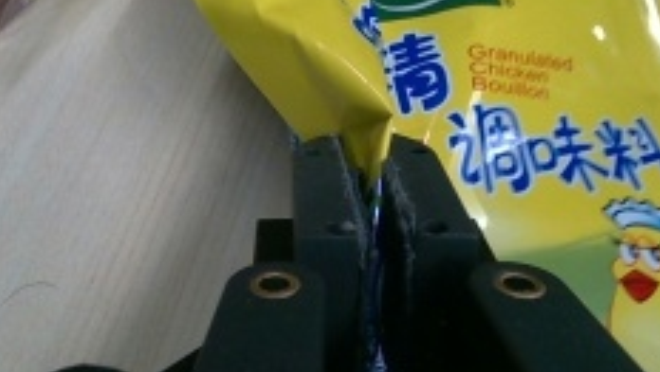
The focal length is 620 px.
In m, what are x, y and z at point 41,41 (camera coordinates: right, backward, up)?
(-0.062, -0.128, 0.031)

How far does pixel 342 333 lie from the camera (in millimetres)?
77

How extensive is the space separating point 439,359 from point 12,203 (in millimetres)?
83

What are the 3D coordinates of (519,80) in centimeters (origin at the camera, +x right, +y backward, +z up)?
(4.2, -13.9, 2.4)

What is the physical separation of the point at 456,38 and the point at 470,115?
0.02 m

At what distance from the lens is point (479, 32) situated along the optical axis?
0.462ft

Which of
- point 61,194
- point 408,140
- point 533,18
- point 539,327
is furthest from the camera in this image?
point 533,18

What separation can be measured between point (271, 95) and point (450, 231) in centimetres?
3.8

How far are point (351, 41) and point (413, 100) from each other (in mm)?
30

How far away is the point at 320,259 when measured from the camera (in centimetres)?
7.5

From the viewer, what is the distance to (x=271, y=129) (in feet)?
0.45

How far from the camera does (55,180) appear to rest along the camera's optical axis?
0.12 meters

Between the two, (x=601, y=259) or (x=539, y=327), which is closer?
(x=539, y=327)

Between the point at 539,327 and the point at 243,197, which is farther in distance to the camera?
the point at 243,197

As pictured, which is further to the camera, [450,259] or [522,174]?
[522,174]

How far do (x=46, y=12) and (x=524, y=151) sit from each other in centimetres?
10.8

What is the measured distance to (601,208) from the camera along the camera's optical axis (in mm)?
132

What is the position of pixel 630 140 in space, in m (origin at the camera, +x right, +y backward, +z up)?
(0.068, -0.143, 0.011)

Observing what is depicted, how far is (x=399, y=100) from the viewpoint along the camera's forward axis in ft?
0.38

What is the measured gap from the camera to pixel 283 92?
0.314 ft

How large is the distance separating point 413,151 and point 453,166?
0.057 ft

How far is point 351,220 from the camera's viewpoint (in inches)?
3.02

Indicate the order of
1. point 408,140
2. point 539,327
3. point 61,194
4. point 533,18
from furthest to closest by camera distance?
point 533,18 → point 61,194 → point 408,140 → point 539,327
